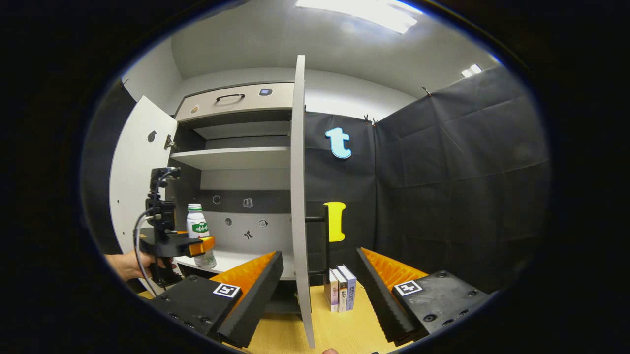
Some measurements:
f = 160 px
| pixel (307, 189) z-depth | 80 cm |
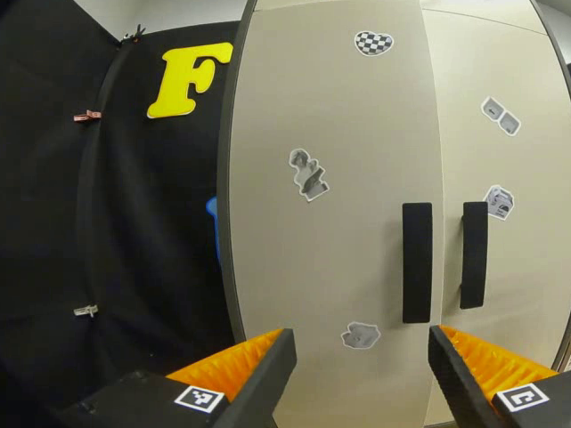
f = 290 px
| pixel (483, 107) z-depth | 27 cm |
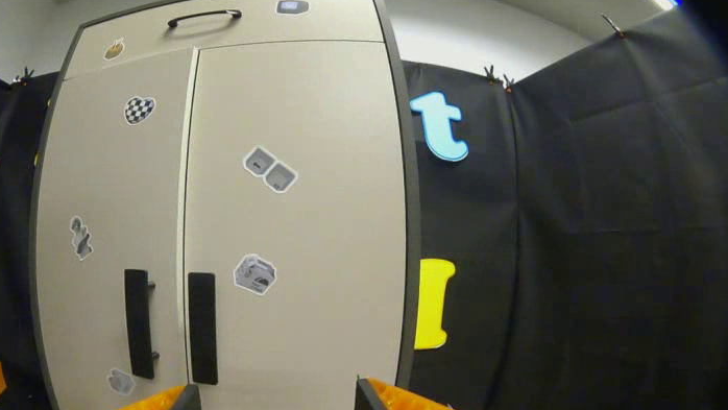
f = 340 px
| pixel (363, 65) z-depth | 38 cm |
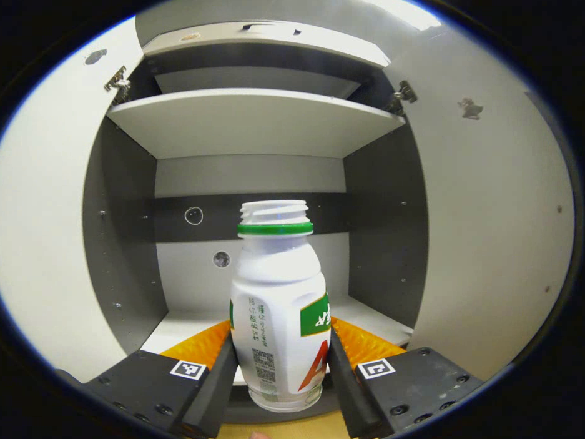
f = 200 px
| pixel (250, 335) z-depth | 8 cm |
